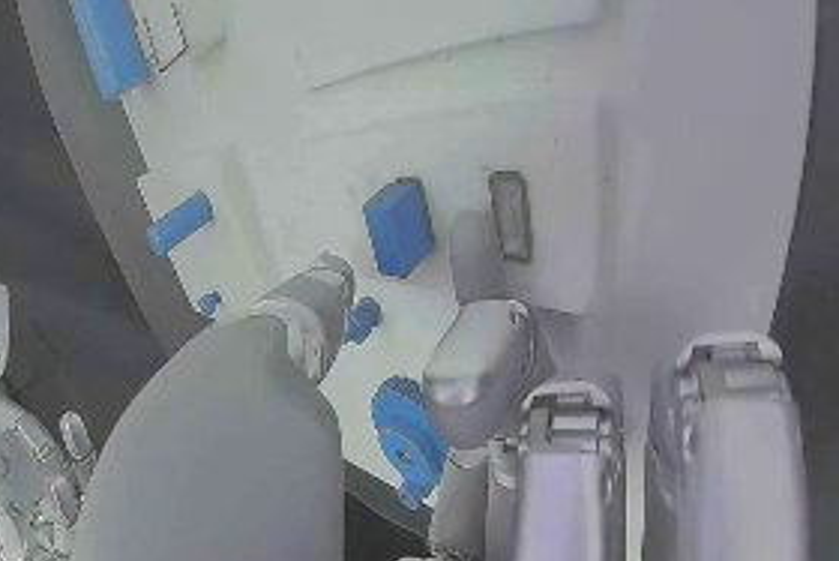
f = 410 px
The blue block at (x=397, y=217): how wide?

0.8 inches.

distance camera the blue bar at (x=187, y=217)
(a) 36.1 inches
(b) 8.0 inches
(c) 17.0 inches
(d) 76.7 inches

b

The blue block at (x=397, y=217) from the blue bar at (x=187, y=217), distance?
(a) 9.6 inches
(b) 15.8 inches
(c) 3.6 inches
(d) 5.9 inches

d

